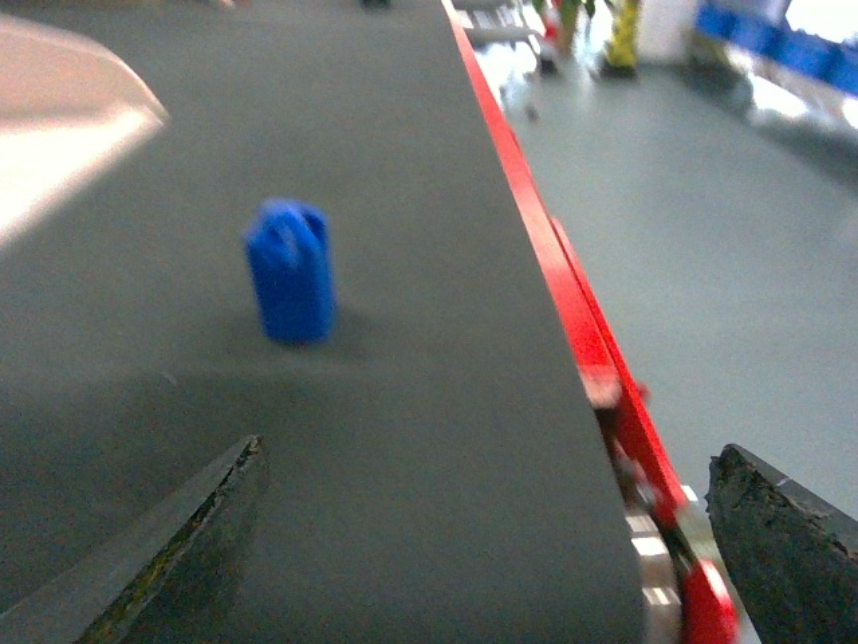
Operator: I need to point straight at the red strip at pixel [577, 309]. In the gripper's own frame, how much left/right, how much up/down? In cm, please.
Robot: Aligning the claw with the red strip at pixel [577, 309] in the tool frame takes 10.3 cm right and 13.9 cm down.
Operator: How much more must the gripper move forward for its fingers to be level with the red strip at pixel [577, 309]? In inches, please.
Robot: The red strip at pixel [577, 309]: 12.9 in.
